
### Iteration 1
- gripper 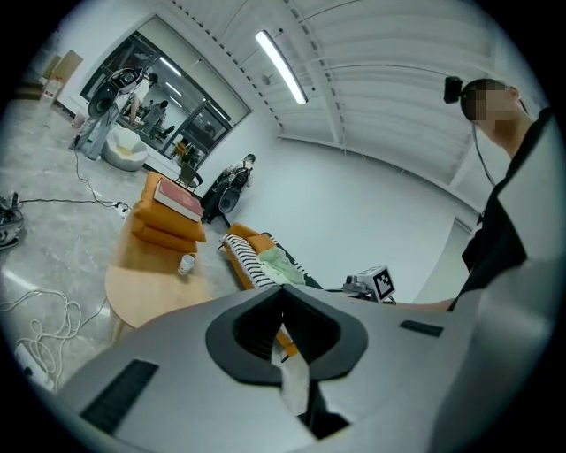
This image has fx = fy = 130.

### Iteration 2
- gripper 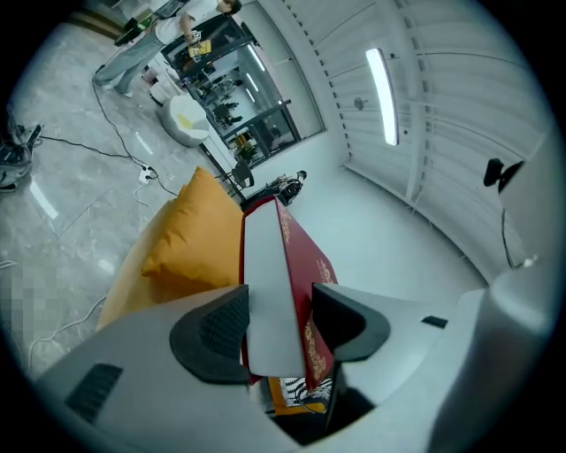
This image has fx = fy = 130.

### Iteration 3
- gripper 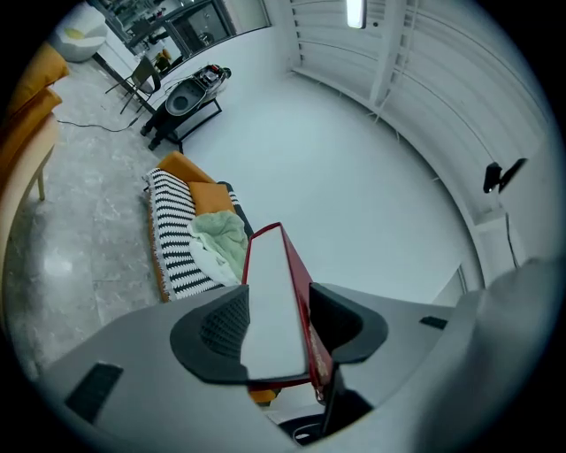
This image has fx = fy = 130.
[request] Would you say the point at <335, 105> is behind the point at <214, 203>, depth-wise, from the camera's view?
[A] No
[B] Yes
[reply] B
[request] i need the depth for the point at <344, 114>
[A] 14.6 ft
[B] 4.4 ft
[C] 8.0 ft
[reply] B
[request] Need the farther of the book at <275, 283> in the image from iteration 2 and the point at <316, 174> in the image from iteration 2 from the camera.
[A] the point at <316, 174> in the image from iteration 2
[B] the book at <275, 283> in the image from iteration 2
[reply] A
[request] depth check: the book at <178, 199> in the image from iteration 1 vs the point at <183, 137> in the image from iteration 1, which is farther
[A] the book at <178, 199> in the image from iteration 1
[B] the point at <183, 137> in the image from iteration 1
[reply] B
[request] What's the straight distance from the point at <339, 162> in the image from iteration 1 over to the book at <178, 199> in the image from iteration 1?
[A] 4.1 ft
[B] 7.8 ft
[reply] B
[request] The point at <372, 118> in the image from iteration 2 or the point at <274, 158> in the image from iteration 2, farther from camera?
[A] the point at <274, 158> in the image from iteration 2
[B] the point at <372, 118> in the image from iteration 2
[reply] A
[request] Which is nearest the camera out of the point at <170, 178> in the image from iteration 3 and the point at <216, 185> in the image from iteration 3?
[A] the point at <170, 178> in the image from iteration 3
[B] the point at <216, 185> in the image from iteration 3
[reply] A
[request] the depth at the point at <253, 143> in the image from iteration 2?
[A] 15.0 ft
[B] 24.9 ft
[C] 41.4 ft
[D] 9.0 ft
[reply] D
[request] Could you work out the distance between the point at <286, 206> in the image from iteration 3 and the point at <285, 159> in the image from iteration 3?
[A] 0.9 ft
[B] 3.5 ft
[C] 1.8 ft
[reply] C
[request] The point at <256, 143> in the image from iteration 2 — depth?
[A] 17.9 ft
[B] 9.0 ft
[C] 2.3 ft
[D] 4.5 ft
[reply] B
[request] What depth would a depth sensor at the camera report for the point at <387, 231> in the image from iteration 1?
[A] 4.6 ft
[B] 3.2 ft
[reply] A
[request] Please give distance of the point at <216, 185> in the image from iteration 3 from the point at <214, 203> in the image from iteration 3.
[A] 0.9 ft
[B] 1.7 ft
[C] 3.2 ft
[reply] A
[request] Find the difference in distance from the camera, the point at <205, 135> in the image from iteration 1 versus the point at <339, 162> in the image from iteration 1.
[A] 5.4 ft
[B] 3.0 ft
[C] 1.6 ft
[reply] C
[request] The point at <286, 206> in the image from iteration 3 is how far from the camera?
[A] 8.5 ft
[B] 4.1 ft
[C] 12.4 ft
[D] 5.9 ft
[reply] B
